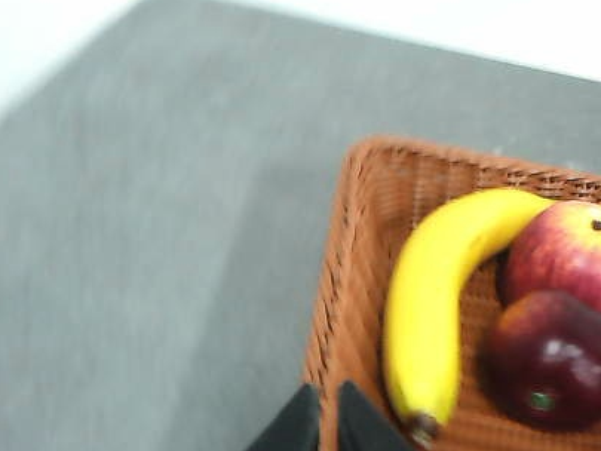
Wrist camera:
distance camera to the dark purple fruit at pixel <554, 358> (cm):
29.9
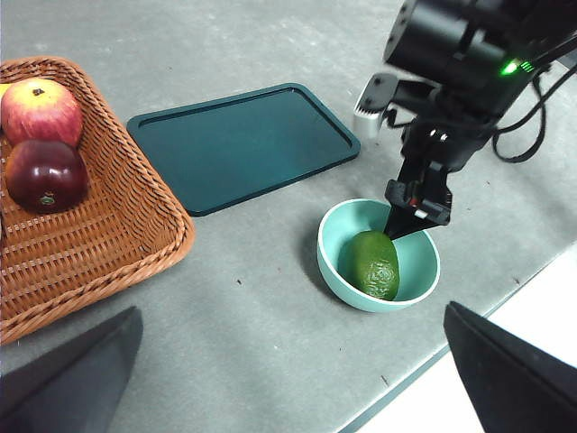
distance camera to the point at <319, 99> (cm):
61.4
